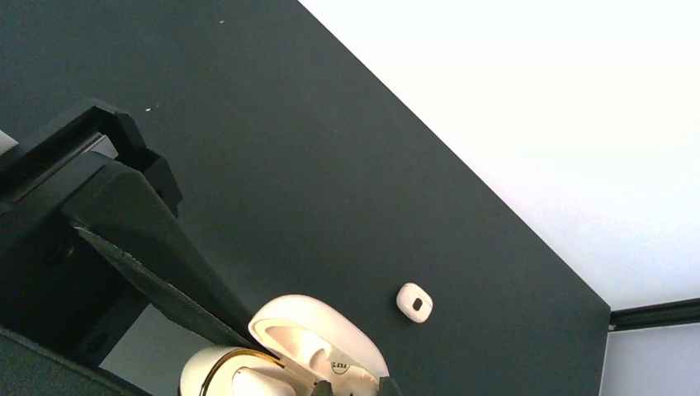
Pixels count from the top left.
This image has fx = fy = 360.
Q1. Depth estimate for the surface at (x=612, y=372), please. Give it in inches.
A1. Approx. 25.4 in

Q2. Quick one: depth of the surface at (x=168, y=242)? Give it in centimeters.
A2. Approx. 9.6 cm

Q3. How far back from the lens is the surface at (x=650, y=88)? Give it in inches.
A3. Approx. 19.3 in

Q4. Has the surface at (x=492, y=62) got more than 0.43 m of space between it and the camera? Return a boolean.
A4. True

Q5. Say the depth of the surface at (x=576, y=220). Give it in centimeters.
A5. Approx. 66.4 cm

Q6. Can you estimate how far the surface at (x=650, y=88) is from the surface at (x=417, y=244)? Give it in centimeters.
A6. Approx. 39.3 cm

